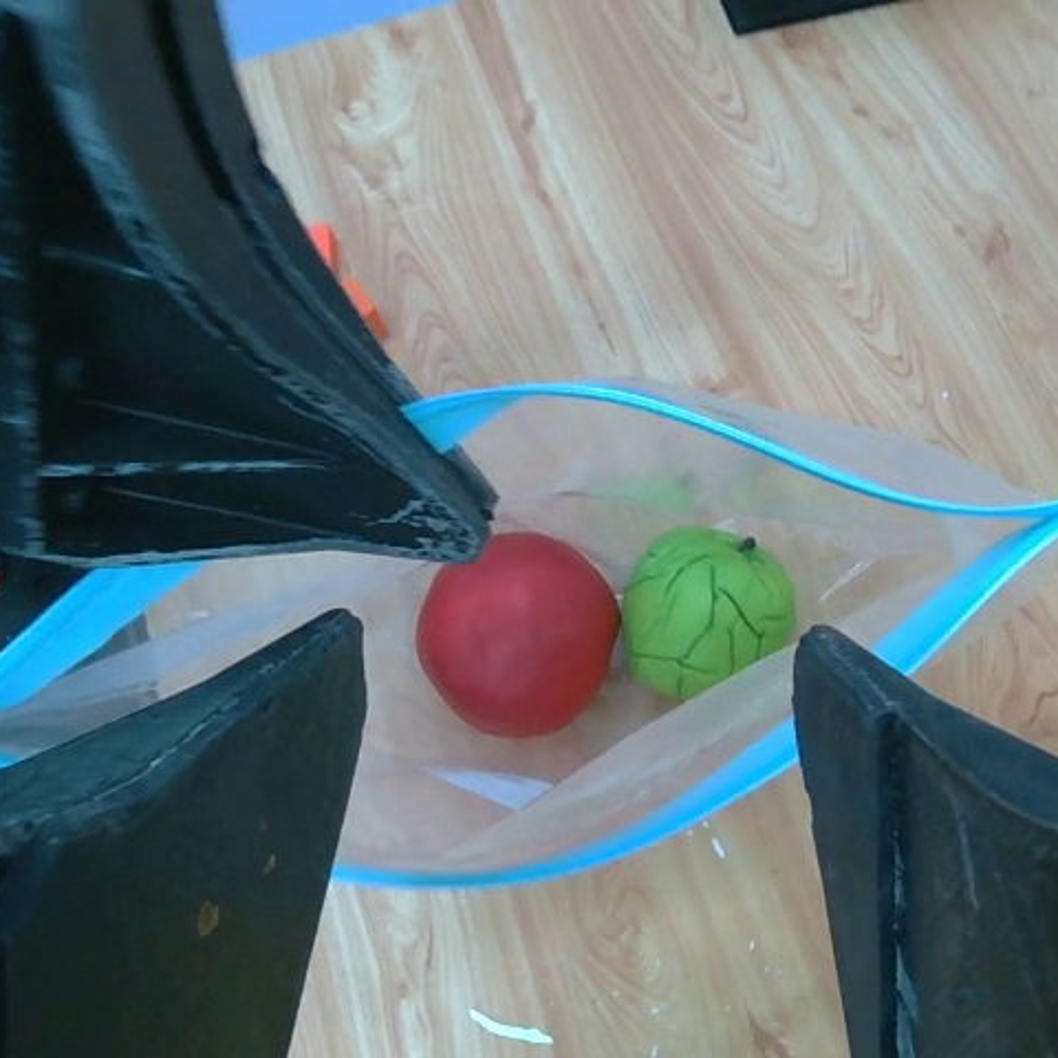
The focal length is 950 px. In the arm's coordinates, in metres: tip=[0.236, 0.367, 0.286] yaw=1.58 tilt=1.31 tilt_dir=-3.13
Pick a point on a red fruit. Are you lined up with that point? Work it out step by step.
Red fruit: pixel (519, 631)
Going straight down, the gripper lands at: (612, 840)
Offset right in the image: about -0.032 m
Offset up in the image: about 0.064 m
Image right, in the arm's axes = (cos(yaw), sin(yaw)) = (cos(1.58), sin(1.58)) = (-0.009, 1.000)
Image up, in the arm's axes = (-sin(yaw), cos(yaw)) = (-1.000, -0.009)
Move = offset right * image right + offset up * image up = -0.032 * (-0.009, 1.000) + 0.064 * (-1.000, -0.009) = (-0.064, -0.033) m
Goal = tip + move = (0.236, 0.367) + (-0.064, -0.033) = (0.172, 0.334) m
Distance to move = sqrt((-0.064)^2 + (-0.033)^2) = 0.072 m
Lined up (within 0.02 m)? 0.072 >= 0.02, so no
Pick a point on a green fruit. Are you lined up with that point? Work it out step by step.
Green fruit: pixel (704, 611)
Going straight down, the gripper lands at: (612, 840)
Offset right in the image: about 0.036 m
Offset up in the image: about 0.073 m
Image right, in the arm's axes = (cos(yaw), sin(yaw)) = (cos(1.58), sin(1.58)) = (-0.009, 1.000)
Image up, in the arm's axes = (-sin(yaw), cos(yaw)) = (-1.000, -0.009)
Move = offset right * image right + offset up * image up = 0.036 * (-0.009, 1.000) + 0.073 * (-1.000, -0.009) = (-0.073, 0.035) m
Goal = tip + move = (0.236, 0.367) + (-0.073, 0.035) = (0.163, 0.402) m
Distance to move = sqrt((-0.073)^2 + 0.035^2) = 0.081 m
Lined up (within 0.02 m)? 0.081 >= 0.02, so no
